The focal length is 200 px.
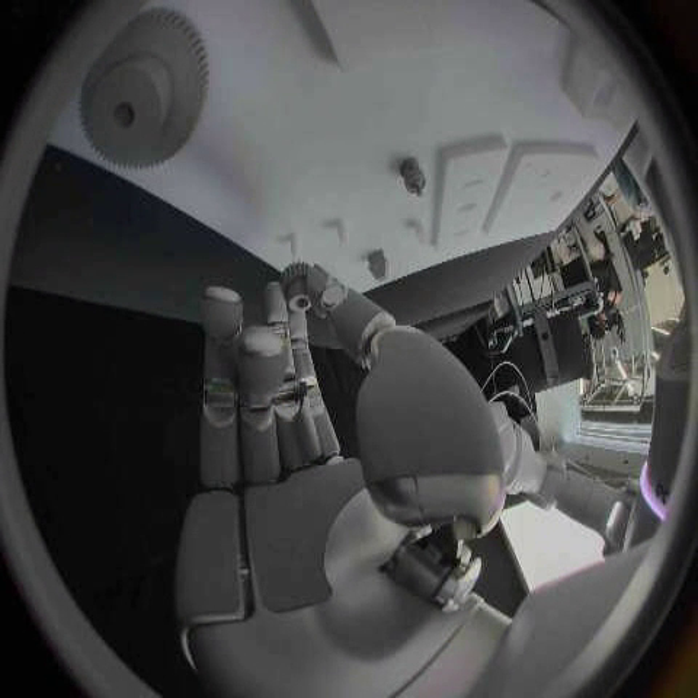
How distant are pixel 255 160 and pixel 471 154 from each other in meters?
0.14

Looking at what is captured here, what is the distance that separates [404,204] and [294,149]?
95mm

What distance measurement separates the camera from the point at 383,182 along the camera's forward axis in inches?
4.65

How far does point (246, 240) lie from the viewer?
0.14 m

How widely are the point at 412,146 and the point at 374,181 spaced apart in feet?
0.11

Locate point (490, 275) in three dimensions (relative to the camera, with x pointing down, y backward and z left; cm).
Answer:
(-12.4, -33.9, -31.4)

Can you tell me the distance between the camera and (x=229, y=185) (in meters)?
0.09

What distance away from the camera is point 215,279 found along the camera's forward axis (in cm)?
18.0

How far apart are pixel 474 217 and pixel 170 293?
0.33 meters

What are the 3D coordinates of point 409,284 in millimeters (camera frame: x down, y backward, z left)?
(-86, -313, -111)

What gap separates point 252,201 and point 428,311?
0.52 meters

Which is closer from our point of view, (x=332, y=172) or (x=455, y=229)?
(x=332, y=172)

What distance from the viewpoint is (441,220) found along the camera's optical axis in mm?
155

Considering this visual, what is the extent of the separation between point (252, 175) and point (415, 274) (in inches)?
9.80

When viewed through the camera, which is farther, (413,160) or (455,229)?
(455,229)

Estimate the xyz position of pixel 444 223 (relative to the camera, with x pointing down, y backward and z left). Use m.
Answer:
(-0.097, -0.161, -0.097)

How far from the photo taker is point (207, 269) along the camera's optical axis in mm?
160

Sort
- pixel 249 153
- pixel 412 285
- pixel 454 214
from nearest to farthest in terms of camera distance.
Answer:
pixel 249 153 < pixel 454 214 < pixel 412 285

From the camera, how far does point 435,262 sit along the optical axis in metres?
0.24

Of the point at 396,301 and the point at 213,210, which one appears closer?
the point at 213,210

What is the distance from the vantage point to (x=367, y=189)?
12.3 centimetres

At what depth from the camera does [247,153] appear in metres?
0.08

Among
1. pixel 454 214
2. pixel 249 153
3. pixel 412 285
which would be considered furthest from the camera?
pixel 412 285
